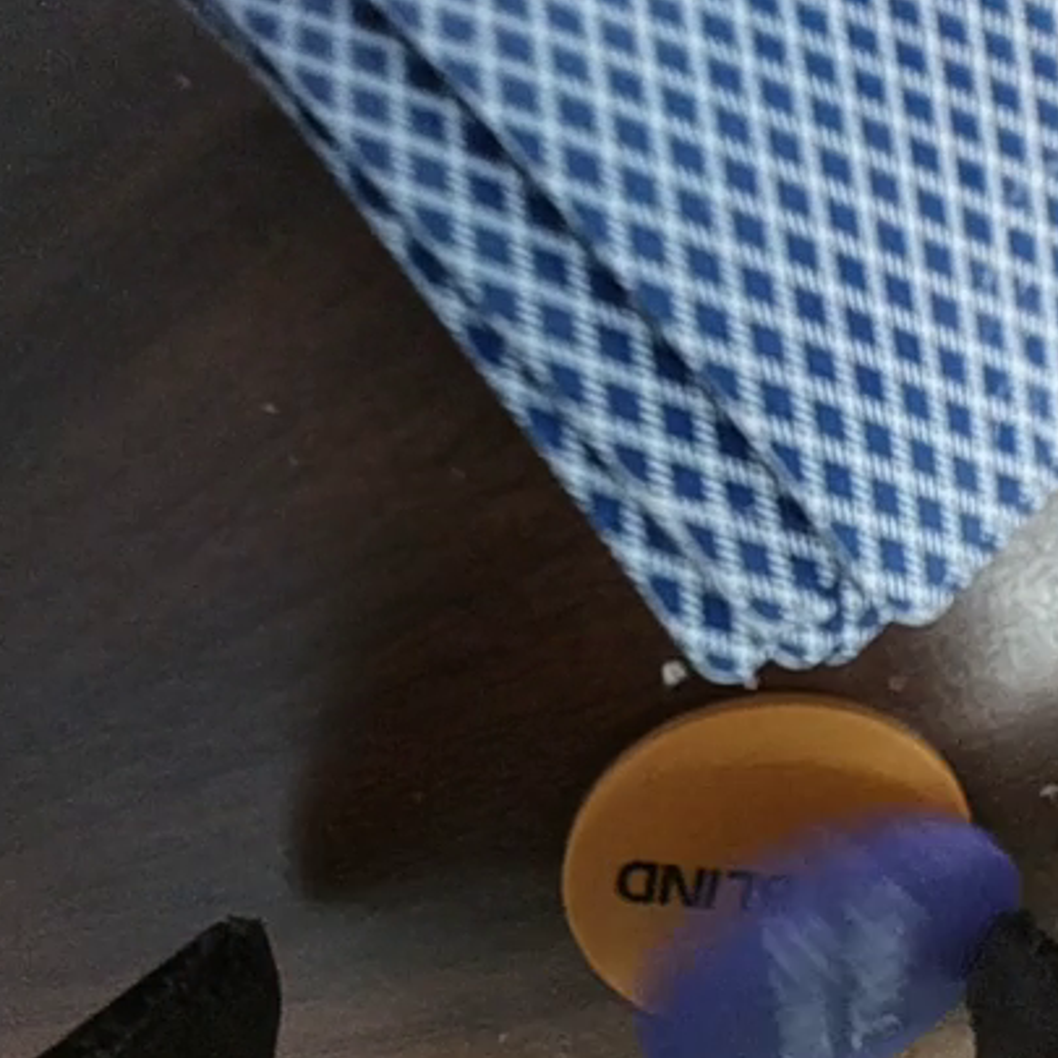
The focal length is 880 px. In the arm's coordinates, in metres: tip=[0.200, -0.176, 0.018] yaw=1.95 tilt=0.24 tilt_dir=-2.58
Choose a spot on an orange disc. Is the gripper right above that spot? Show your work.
Orange disc: pixel (732, 782)
Where the gripper would land: (624, 974)
Gap right in the image ≈ 0.012 m
Gap up in the image ≈ 0.025 m
Image right, in the arm's axes = (cos(yaw), sin(yaw)) = (cos(1.95), sin(1.95)) = (-0.370, 0.929)
Image up, in the arm's axes = (-sin(yaw), cos(yaw)) = (-0.929, -0.370)
Move = gap right × image right + gap up × image up = 0.012 × (-0.370, 0.929) + 0.025 × (-0.929, -0.370) = (-0.028, 0.002) m
Target = tip + move = (0.200, -0.176) + (-0.028, 0.002) = (0.172, -0.174) m
Distance to move = √((-0.028)² + 0.002²) = 0.028 m
Lined up (within 0.02 m)? 0.028 ≥ 0.02, so no
